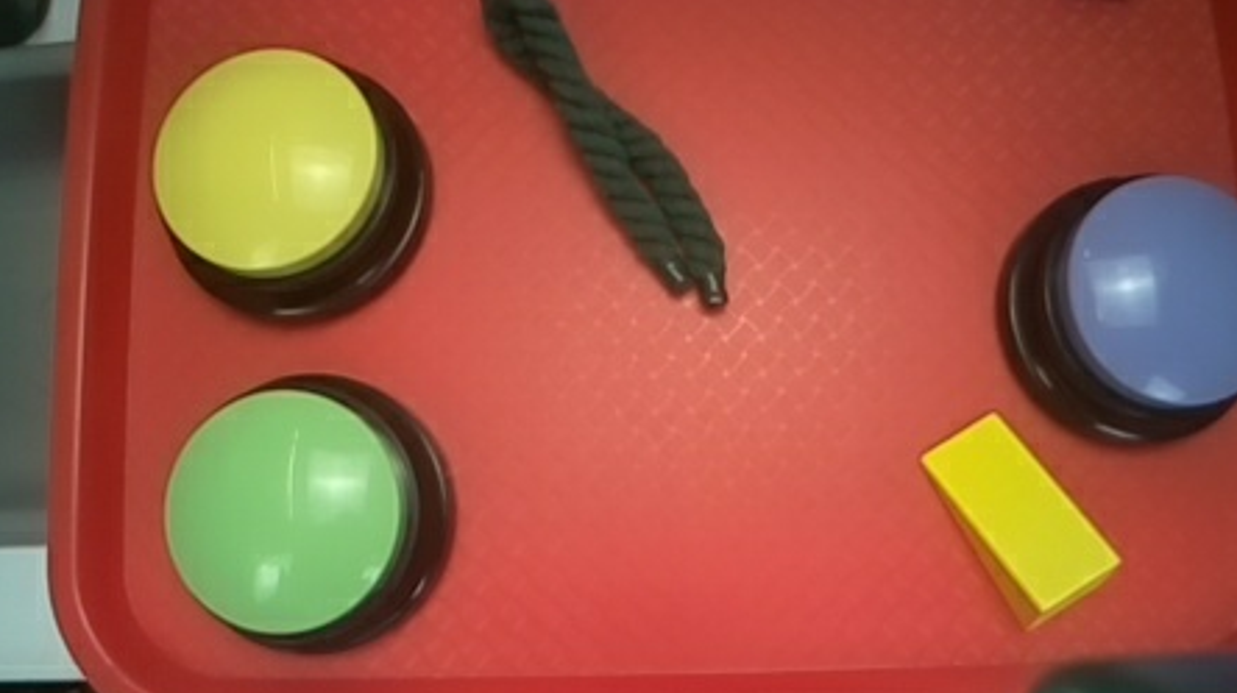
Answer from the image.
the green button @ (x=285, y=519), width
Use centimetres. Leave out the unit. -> 7.0
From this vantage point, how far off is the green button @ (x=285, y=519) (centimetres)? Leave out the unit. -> 25.8
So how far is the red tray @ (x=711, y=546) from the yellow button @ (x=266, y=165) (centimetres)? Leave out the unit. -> 17.7
